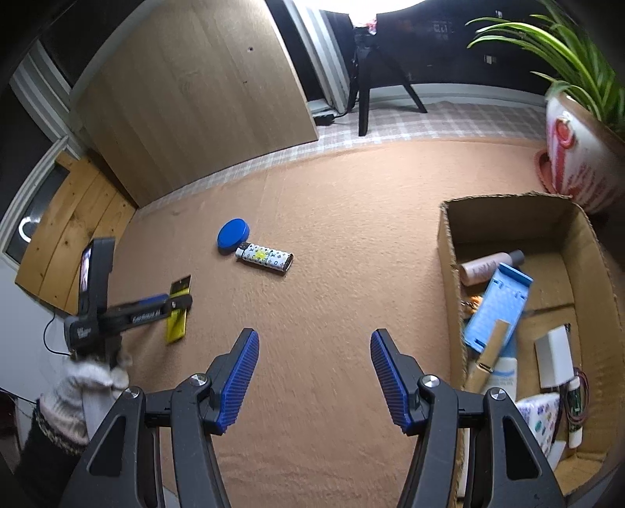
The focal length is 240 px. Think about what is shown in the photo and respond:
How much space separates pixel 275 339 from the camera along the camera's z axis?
24.1 centimetres

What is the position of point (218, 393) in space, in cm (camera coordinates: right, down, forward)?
(-3.1, 4.1, 6.8)

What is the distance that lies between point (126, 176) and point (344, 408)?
717 millimetres

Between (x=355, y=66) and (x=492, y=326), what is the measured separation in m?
0.404

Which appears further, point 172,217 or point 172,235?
point 172,217

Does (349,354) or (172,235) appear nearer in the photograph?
(349,354)

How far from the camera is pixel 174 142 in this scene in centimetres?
40.3

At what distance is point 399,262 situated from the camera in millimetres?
234

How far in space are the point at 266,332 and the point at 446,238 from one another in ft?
0.641

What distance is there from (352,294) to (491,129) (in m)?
0.385

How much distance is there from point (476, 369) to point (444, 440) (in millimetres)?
113

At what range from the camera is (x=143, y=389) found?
26.7cm

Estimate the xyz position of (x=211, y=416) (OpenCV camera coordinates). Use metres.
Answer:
(-0.032, 0.046, 0.061)

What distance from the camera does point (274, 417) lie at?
0.201 meters

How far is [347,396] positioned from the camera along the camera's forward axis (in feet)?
0.629

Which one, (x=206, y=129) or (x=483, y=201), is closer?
(x=483, y=201)

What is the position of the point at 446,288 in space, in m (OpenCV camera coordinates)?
(0.118, 0.016, 0.192)

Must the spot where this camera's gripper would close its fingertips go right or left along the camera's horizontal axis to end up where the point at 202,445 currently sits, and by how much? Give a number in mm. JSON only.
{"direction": "left", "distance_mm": 30}

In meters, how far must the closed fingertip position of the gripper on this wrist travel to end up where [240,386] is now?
0.056

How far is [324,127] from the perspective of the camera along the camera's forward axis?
1.343 feet

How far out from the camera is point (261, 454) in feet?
0.604

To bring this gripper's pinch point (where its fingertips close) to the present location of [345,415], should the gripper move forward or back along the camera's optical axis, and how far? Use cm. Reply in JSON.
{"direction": "forward", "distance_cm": 5.4}

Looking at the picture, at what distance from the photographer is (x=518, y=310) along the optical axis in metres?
0.138

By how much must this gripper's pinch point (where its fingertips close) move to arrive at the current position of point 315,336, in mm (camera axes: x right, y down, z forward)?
(0, 28, 99)

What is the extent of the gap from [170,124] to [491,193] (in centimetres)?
57.6

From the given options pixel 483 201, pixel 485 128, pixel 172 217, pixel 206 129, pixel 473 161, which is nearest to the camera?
pixel 483 201

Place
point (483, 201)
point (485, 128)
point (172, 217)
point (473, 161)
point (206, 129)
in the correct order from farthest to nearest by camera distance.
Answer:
point (172, 217) > point (206, 129) > point (485, 128) > point (473, 161) > point (483, 201)
